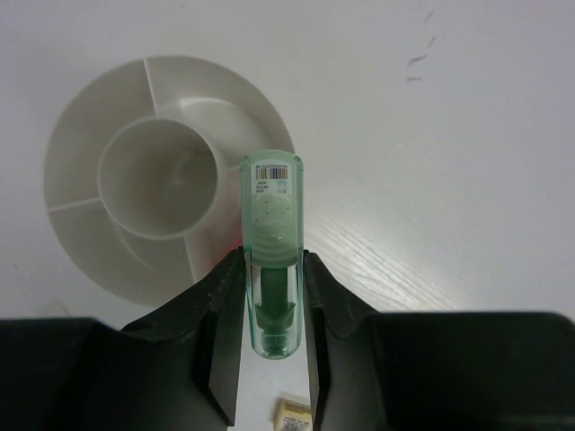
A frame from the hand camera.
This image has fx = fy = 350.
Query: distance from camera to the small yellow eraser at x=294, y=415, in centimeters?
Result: 29.1
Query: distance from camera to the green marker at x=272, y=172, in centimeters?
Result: 13.2
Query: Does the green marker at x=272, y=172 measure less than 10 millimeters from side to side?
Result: no
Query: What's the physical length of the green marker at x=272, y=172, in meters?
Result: 0.083
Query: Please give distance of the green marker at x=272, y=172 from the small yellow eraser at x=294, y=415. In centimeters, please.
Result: 24.2
